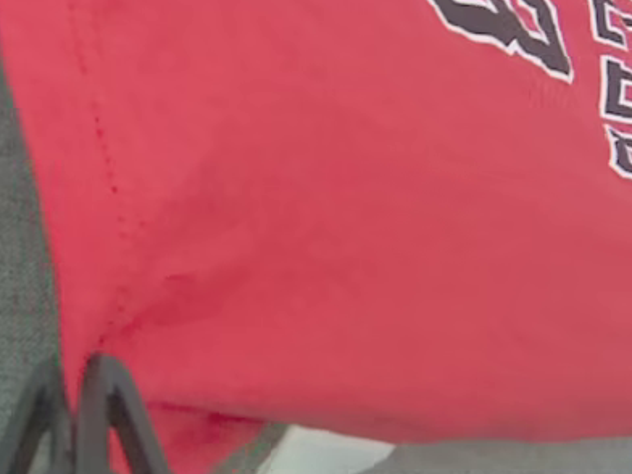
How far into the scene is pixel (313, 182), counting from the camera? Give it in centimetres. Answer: The estimated depth of pixel (313, 182) from the camera is 19.0 cm.
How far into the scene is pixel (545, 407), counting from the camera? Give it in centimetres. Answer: The estimated depth of pixel (545, 407) from the camera is 22.7 cm.
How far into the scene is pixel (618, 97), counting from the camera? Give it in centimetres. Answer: The estimated depth of pixel (618, 97) from the camera is 33.3 cm.
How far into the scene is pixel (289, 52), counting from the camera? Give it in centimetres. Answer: The estimated depth of pixel (289, 52) from the camera is 20.1 cm.
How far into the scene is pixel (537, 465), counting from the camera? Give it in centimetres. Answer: The estimated depth of pixel (537, 465) from the camera is 25.7 cm.
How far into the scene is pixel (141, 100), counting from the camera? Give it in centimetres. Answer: The estimated depth of pixel (141, 100) from the camera is 16.3 cm.
